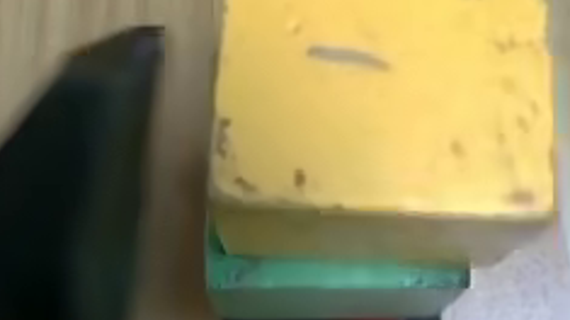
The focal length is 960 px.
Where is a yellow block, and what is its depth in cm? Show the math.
Position in the image: (382, 132)
Edge pixels: (217, 88), (551, 88)
Span in pixels = 551 - 217 = 334 px
True span ≈ 3.7 cm
Distance = focal length × true span / span in pixels = 960 × 3.7 / 334 = 10.6 cm
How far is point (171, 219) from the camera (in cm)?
22.3
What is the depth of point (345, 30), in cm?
10.7
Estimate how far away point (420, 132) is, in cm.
10.3
